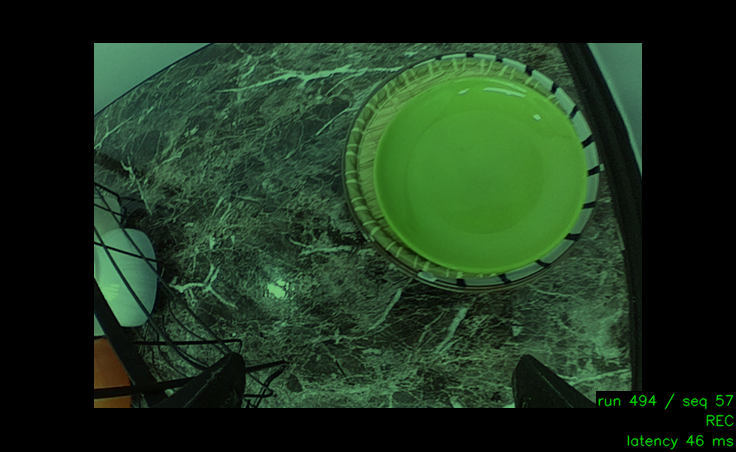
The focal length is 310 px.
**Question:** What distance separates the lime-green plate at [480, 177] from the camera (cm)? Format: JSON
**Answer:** {"estimate_cm": 21.0}

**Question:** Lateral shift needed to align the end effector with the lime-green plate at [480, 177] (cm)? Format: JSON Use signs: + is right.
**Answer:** {"right_cm": 7.0}

